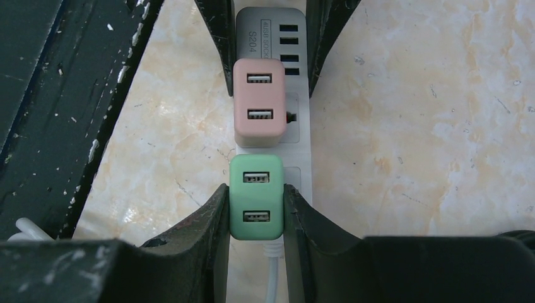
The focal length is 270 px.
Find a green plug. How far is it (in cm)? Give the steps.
Pixel: (257, 170)
Endpoints: (256, 154), (256, 240)
Span in the image = 240 - 154 = 86 px
Physical span: about 3.9 cm
Distance from the camera = focal length * physical span / span in the image = 270 * 3.9 / 86 = 12.2 cm
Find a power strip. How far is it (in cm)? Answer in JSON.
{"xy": [270, 26], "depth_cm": 18.4}
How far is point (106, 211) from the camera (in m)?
0.207
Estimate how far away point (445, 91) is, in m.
0.217
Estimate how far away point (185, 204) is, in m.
0.208
